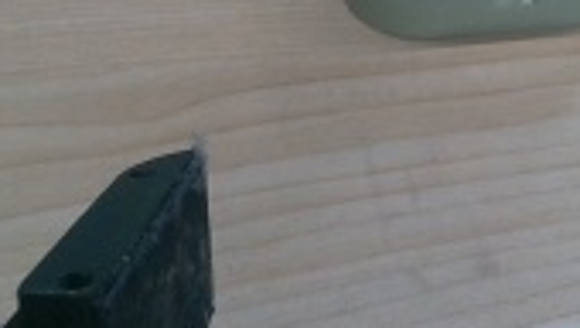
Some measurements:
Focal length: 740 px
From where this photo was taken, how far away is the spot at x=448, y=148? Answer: It's 18.3 cm away.
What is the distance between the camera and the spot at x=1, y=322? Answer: Somewhere near 15.5 cm.
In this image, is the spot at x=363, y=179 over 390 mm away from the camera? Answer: No.
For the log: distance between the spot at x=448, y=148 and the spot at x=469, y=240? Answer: Best guess: 2.6 cm.
